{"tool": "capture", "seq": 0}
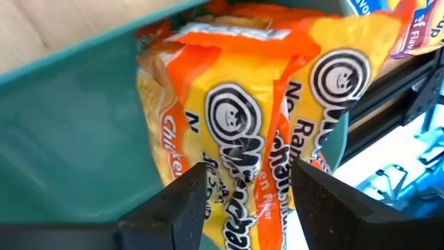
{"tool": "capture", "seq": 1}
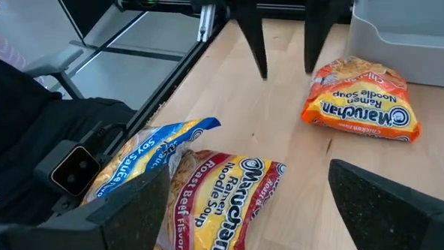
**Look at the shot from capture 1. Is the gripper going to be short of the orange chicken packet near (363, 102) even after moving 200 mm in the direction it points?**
No.

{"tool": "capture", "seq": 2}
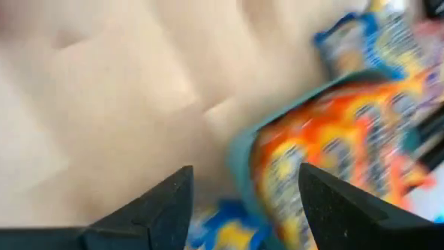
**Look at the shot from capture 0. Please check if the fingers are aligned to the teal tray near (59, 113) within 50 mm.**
No.

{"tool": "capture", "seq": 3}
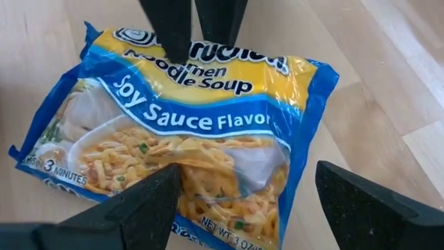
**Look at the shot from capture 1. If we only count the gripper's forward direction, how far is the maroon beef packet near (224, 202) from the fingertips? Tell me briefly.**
74 mm forward.

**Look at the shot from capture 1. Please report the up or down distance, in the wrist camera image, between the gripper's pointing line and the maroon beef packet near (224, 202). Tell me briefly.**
Around 69 mm down, I think.

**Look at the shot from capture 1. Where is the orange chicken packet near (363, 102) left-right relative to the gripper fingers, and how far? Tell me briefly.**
Roughly 143 mm right for the orange chicken packet near (363, 102).

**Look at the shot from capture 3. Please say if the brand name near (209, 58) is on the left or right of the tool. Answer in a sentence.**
It's left for the brand name near (209, 58).

